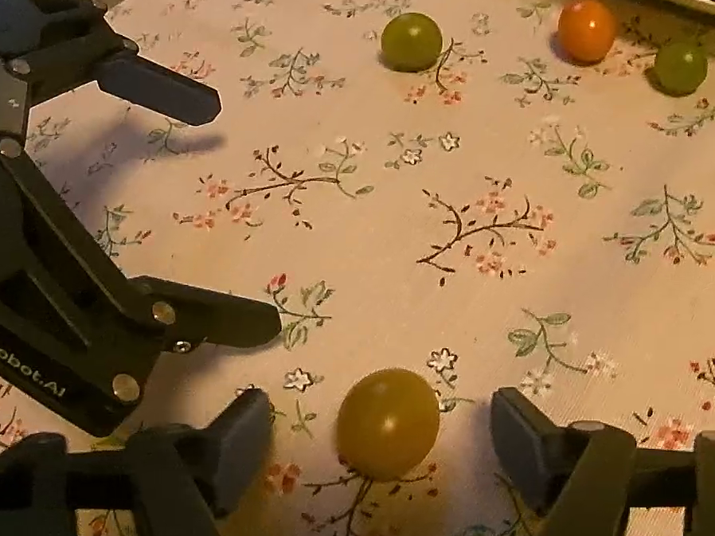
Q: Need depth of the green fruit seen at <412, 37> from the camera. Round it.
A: 27 centimetres
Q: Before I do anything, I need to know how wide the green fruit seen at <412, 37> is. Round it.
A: 3 centimetres
